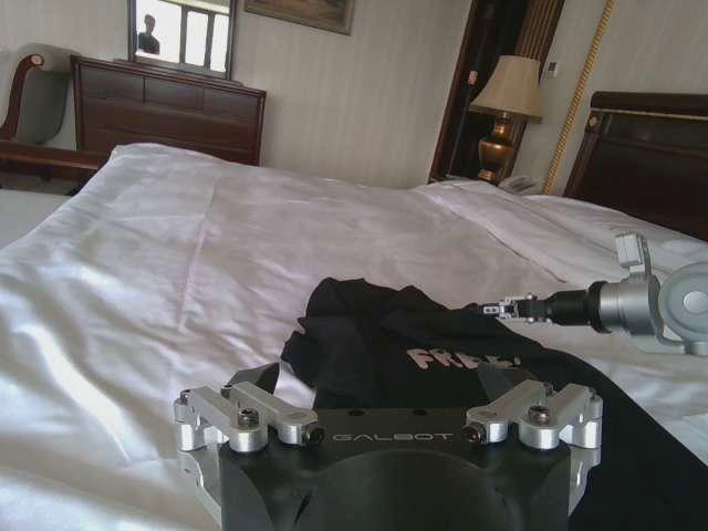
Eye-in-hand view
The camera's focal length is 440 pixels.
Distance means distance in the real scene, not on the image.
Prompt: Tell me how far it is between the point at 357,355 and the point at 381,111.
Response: ~347 centimetres

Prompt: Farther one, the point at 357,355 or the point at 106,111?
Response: the point at 106,111

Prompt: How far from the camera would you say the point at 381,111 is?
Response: ~366 centimetres

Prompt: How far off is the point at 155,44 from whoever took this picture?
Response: ~304 centimetres

